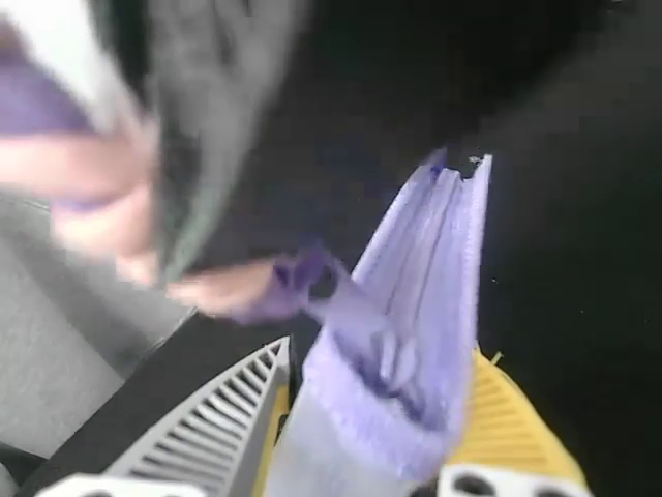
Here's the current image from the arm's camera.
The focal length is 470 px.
**Farther one, the spot at pixel (653, 342) or the spot at pixel (34, 246)?**
The spot at pixel (34, 246).

**Between the spot at pixel (51, 321) and the spot at pixel (545, 281), what's closest to the camera?**
The spot at pixel (545, 281).

**Find which of the spot at pixel (257, 405) and the spot at pixel (33, 326) lies farther from the camera.**
The spot at pixel (33, 326).

